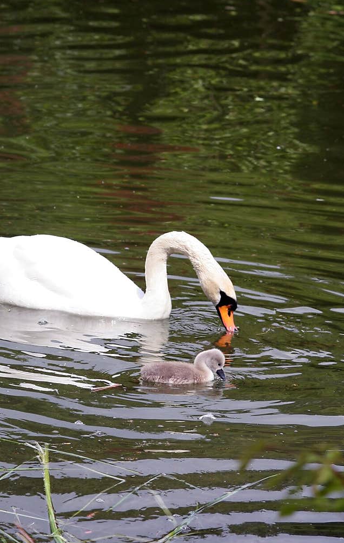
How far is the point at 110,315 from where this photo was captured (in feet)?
48.3

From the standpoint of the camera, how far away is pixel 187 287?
54.1 ft

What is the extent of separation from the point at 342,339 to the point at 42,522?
536 cm

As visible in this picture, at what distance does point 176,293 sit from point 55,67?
12.3 metres

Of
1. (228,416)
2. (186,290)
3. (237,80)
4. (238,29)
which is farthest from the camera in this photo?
(238,29)

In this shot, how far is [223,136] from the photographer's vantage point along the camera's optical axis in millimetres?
23772

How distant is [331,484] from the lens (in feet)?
15.0

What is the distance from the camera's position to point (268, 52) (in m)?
32.0

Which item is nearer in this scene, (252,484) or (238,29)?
(252,484)

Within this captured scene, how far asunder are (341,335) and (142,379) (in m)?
2.16

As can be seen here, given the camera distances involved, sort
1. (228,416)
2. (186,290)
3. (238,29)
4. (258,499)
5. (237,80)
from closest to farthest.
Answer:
(258,499)
(228,416)
(186,290)
(237,80)
(238,29)

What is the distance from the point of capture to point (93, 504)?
9.50m

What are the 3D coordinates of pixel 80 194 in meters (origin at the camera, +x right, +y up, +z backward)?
(-0.80, 0.67, -19.23)

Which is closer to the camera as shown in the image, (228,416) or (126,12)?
(228,416)

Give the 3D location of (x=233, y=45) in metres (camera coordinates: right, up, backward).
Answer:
(0.91, 3.33, -32.54)

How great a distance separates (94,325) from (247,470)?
4089 millimetres

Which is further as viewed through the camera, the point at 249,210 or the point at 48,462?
the point at 249,210

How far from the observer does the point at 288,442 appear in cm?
1107

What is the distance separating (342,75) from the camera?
29.9 m

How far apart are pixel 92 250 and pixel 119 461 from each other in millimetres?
4896

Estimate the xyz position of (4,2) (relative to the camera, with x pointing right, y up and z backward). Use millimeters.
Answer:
(-2695, 4314, -35465)

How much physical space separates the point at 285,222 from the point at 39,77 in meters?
9.17

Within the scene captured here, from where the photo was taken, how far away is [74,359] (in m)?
13.1
